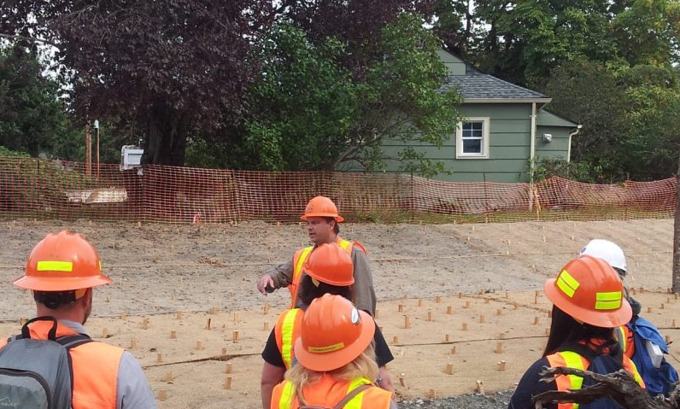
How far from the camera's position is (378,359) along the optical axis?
4454 millimetres

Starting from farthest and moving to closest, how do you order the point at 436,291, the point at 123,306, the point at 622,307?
the point at 436,291 > the point at 123,306 > the point at 622,307

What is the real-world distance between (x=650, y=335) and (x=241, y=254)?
13389mm

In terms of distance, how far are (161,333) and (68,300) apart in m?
7.39

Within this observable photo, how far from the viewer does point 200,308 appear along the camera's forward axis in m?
12.2

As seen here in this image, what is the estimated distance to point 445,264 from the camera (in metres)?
17.4

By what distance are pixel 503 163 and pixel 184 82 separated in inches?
588

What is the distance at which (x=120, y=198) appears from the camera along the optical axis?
725 inches

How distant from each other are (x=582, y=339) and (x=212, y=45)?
1483cm

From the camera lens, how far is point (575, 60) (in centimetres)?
3793

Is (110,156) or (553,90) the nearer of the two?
(553,90)

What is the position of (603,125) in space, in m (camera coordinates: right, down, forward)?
(10.24, -3.04, 33.90)

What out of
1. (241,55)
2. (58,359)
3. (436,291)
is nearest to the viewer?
(58,359)

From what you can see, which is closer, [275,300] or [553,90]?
[275,300]

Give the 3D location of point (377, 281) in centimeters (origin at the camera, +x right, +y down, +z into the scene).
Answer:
(65, 136, 1497)

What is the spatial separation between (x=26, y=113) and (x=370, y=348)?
102 feet

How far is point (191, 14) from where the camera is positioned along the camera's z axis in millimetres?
17380

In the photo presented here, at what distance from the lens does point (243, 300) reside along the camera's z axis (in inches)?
515

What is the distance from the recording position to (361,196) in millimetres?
21864

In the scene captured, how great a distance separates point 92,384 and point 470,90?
27544mm

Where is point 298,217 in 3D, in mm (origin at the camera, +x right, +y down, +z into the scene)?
(-971, 302, 19749)

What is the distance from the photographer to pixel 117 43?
16598 mm

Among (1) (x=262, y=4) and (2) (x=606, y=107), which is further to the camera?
(2) (x=606, y=107)
